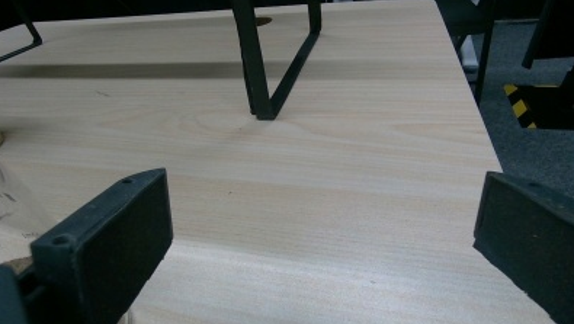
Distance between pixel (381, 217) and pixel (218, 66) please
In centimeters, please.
Around 25.8 cm, point to point.
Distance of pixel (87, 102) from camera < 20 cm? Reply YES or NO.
NO.
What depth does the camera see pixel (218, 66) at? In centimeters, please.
It's about 34.3 cm away.
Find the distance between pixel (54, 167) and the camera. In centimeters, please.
23.0 cm, roughly.
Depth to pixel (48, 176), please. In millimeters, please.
The depth is 223 mm.
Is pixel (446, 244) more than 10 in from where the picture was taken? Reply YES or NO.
NO.
